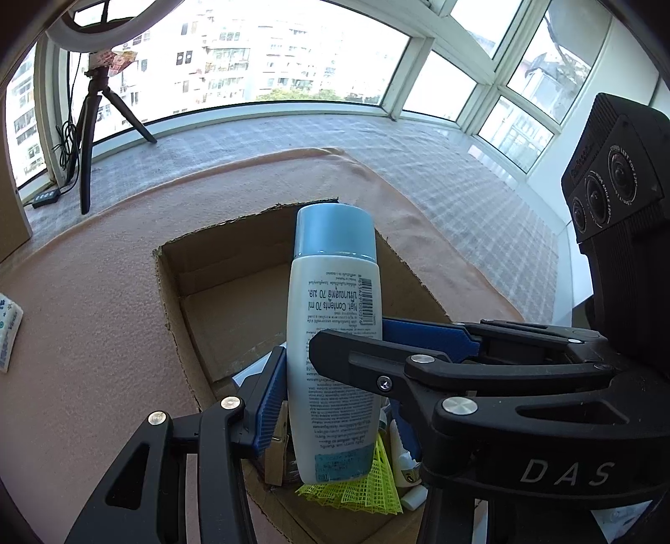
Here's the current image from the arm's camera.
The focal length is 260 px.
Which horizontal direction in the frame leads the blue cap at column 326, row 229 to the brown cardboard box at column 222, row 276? left
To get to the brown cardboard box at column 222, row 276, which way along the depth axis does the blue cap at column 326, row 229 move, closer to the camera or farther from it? farther
